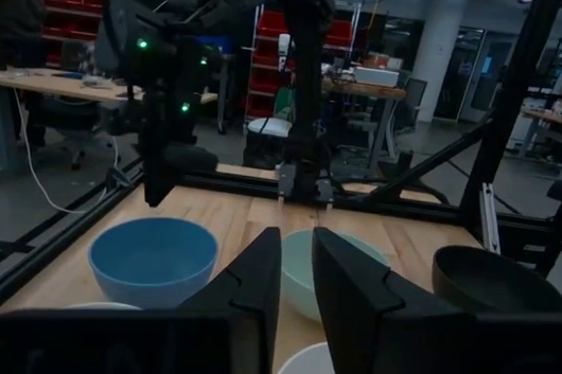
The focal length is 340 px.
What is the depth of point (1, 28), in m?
2.535
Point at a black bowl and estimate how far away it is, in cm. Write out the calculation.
Pixel: (481, 280)
Opposite edges: (432, 279), (544, 279)
Size in pixels = 544 − 432 = 112 px
Real size ≈ 15.6 cm
Distance from the camera = focal length × real size ÷ size in pixels = 340 × 15.6 ÷ 112 = 47.4 cm
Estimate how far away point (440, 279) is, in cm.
44.9
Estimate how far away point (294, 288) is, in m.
0.400
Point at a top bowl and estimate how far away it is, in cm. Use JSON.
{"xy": [154, 253], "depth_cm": 47.7}
